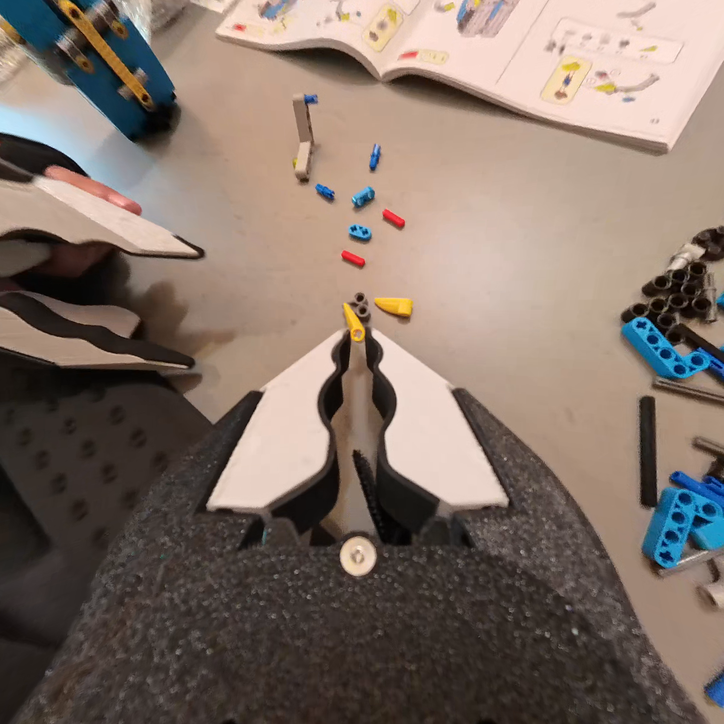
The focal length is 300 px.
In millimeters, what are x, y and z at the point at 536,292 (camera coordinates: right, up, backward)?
(93, 37, -162)

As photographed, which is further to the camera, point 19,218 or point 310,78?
point 310,78

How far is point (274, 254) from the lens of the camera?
204 millimetres

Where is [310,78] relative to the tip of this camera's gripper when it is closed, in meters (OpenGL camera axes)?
(-0.039, 0.206, -0.085)

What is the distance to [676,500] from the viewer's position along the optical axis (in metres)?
0.123

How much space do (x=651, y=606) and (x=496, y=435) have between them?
122 mm

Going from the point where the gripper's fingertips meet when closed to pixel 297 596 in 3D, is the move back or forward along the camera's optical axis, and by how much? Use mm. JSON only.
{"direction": "back", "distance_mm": 106}

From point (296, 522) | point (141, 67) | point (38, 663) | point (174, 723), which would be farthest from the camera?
point (141, 67)

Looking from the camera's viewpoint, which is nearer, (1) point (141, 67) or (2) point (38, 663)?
(2) point (38, 663)

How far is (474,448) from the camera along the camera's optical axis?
0.248 ft

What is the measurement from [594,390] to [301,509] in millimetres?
148

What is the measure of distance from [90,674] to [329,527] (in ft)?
0.408

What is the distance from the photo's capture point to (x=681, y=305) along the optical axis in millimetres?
141

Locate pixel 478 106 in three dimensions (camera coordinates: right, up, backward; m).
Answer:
(0.076, 0.167, -0.199)

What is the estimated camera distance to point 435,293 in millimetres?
174

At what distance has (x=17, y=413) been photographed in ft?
0.622

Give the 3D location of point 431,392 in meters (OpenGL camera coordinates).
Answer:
(0.022, -0.009, -0.094)

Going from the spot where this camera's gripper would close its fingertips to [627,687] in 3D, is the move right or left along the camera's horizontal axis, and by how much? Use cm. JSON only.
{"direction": "right", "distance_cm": 3.5}

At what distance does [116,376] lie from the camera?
18.4cm

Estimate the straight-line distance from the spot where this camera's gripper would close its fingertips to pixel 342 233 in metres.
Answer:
0.082

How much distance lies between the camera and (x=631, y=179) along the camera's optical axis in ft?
0.544

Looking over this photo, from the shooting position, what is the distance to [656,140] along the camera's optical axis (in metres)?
0.163

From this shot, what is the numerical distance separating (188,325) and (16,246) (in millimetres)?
87

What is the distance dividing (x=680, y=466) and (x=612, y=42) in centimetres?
24.5

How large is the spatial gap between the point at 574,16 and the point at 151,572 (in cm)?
33.6

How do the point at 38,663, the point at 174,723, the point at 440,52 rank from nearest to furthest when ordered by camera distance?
the point at 174,723 < the point at 38,663 < the point at 440,52
